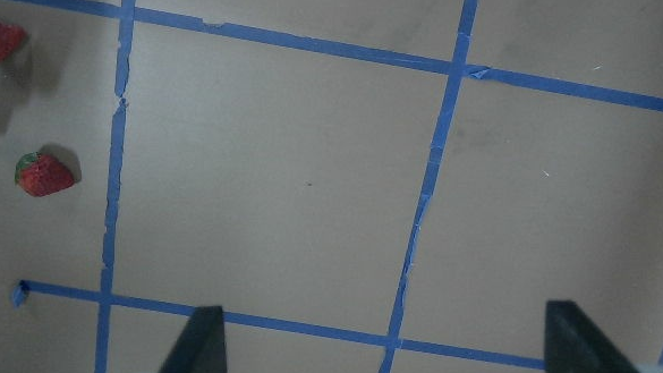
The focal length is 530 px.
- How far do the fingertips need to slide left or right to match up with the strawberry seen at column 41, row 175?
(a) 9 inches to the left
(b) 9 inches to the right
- (a)
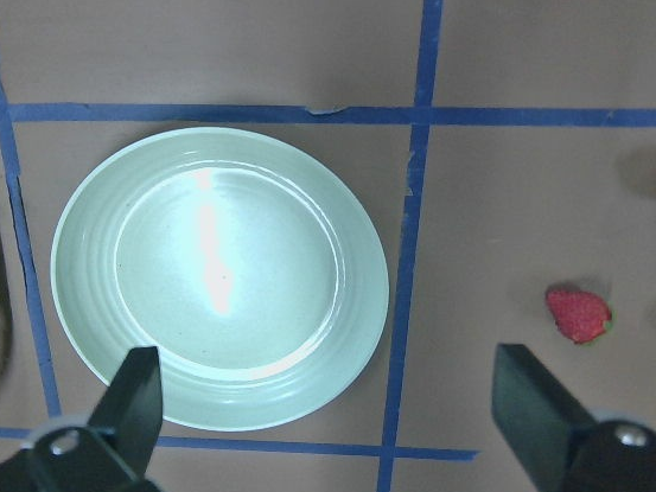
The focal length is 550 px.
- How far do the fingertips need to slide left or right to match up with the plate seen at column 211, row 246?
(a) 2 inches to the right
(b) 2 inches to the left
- (b)
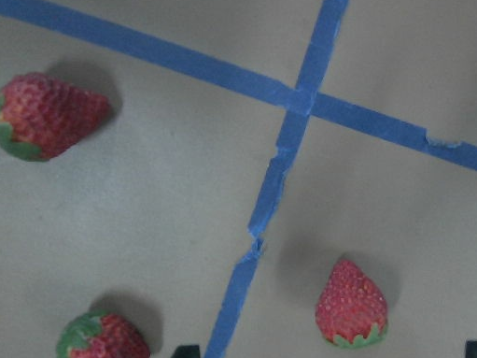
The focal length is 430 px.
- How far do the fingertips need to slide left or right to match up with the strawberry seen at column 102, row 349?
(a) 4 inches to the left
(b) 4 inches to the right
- (a)
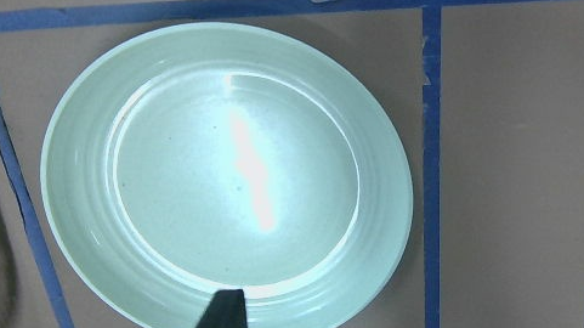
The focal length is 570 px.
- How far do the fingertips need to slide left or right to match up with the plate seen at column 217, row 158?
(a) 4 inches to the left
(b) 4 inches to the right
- (a)
